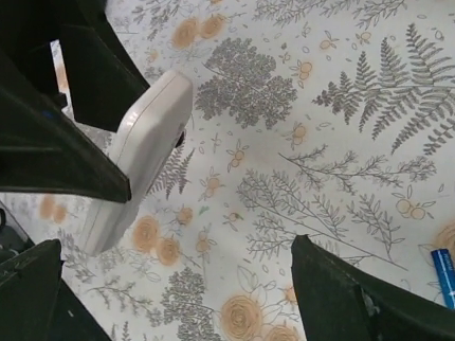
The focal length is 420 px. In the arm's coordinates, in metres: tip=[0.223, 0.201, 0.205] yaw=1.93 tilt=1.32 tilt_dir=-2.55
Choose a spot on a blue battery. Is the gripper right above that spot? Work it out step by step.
Blue battery: pixel (441, 258)
Spot straight below the gripper: (367, 297)
Gap right in the image ≈ 0.051 m
Gap up in the image ≈ 0.018 m
Image right, in the arm's axes = (cos(yaw), sin(yaw)) = (cos(1.93), sin(1.93)) = (-0.352, 0.936)
Image up, in the arm's axes = (-sin(yaw), cos(yaw)) = (-0.936, -0.352)
Move = gap right × image right + gap up × image up = 0.051 × (-0.352, 0.936) + 0.018 × (-0.936, -0.352) = (-0.035, 0.041) m
Goal = tip + move = (0.223, 0.201) + (-0.035, 0.041) = (0.188, 0.242) m
Distance to move = √((-0.035)² + 0.041²) = 0.054 m
Lined up (within 0.02 m)? 0.054 ≥ 0.02, so no
